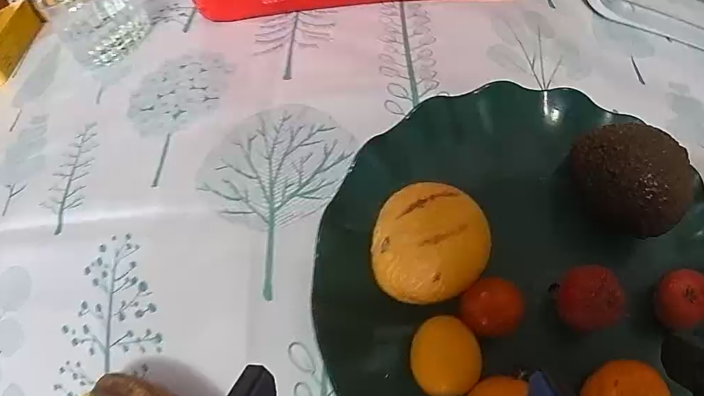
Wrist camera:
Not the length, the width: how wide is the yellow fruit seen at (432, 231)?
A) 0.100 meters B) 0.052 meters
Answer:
B
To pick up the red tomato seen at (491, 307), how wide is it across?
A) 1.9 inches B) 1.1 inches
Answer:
B
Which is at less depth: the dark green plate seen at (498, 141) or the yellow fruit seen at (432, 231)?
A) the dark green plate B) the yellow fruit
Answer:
B
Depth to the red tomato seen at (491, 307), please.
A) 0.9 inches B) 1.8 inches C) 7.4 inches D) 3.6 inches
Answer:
C
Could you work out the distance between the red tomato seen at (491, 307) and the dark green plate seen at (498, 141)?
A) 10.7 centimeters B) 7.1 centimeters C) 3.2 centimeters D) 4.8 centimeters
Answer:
A
